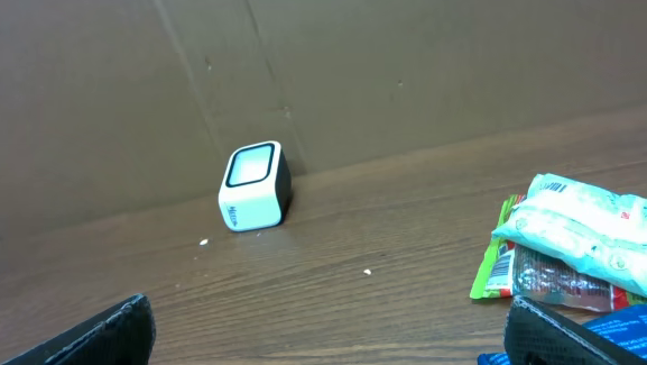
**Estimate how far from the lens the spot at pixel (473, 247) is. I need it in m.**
0.366 meters

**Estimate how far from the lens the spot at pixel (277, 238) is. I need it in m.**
0.491 meters

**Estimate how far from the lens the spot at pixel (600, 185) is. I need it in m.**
0.392 meters

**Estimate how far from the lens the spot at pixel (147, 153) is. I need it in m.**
0.695 meters

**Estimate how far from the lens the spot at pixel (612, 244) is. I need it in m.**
0.255 meters

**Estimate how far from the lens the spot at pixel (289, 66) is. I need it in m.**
0.579 meters

